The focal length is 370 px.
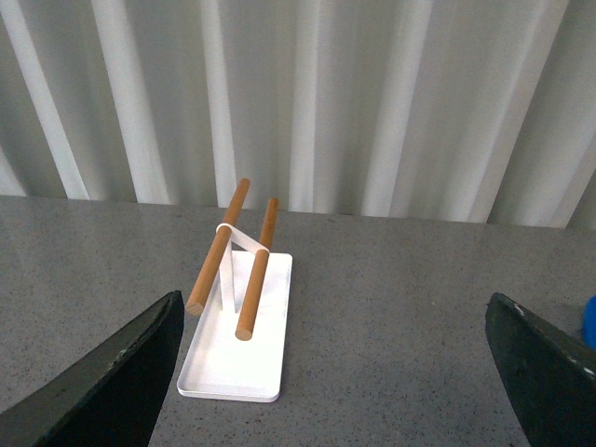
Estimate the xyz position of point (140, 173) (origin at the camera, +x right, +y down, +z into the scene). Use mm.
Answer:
(-293, -103, 689)

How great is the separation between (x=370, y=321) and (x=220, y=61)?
436mm

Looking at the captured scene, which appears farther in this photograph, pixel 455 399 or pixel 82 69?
pixel 82 69

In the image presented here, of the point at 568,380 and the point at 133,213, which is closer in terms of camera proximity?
the point at 568,380

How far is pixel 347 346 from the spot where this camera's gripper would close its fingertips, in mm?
368

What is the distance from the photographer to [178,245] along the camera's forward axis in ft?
2.010

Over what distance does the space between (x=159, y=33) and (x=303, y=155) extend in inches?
11.58

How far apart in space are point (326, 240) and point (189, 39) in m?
0.391

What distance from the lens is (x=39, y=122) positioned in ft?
2.195

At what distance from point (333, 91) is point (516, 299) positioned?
1.357 feet

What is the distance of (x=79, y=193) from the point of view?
0.723m

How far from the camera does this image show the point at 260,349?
43.4 cm

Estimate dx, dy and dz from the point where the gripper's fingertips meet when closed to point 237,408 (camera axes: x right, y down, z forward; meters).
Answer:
(-0.070, 0.159, 0.271)

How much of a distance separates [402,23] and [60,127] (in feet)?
1.918

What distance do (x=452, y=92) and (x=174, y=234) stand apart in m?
0.524

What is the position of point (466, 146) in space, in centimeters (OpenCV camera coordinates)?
(29.5, -14.5, 64.9)

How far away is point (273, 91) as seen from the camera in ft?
2.039

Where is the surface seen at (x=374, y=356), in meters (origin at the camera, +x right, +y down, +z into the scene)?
(0.090, 0.149, 0.436)

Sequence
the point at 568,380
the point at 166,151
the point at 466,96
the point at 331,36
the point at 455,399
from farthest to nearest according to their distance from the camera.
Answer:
1. the point at 166,151
2. the point at 466,96
3. the point at 331,36
4. the point at 455,399
5. the point at 568,380

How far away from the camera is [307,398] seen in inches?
15.18

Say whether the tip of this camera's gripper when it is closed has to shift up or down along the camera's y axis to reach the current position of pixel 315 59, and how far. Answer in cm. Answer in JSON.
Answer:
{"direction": "up", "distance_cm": 27.2}

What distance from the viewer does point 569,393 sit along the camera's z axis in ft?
0.238

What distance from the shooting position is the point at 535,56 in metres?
0.546

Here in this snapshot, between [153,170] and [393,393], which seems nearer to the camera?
[393,393]

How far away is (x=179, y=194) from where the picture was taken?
72.9 cm

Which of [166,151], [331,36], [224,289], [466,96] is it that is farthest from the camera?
[166,151]

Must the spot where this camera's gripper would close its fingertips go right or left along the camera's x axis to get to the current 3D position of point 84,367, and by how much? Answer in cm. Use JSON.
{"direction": "left", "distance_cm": 4.9}
